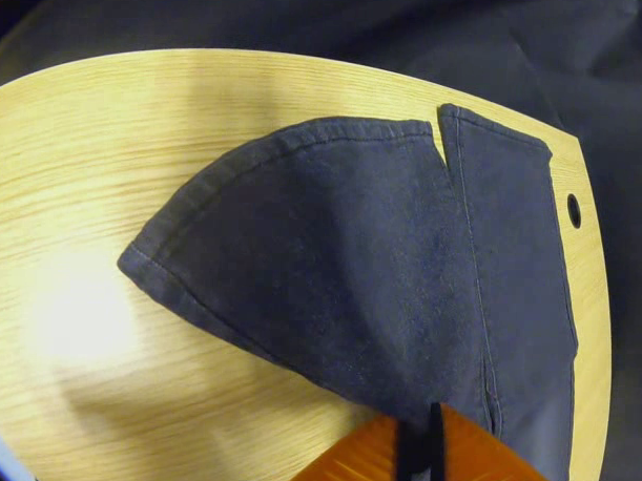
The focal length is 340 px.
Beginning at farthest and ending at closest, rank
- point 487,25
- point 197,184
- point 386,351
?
point 487,25, point 386,351, point 197,184

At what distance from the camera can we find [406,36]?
64.4 centimetres

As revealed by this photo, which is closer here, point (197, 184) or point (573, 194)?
point (197, 184)

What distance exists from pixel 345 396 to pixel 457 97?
300 mm

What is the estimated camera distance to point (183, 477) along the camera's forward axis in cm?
11.6

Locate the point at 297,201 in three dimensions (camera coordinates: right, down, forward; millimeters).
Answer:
(-12, -22, 168)

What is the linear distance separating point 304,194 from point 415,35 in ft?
2.38

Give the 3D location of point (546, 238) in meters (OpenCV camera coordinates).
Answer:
(0.258, -0.007, 0.326)

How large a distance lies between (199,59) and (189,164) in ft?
0.24

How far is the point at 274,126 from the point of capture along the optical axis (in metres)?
0.18

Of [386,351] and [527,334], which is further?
[527,334]

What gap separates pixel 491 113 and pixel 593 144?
467mm

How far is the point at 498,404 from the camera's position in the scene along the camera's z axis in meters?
0.23

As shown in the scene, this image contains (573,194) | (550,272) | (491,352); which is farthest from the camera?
(573,194)

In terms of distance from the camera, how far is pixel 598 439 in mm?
417

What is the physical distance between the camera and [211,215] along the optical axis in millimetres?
144

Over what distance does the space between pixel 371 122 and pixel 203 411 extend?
8.07 inches

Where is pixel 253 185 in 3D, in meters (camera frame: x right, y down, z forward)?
(-0.033, -0.029, 0.157)

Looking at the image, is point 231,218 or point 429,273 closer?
point 231,218

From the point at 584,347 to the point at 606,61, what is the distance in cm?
68.3

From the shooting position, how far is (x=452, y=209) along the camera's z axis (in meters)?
0.24

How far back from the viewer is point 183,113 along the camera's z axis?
15.1 cm

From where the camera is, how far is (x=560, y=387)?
0.31 m
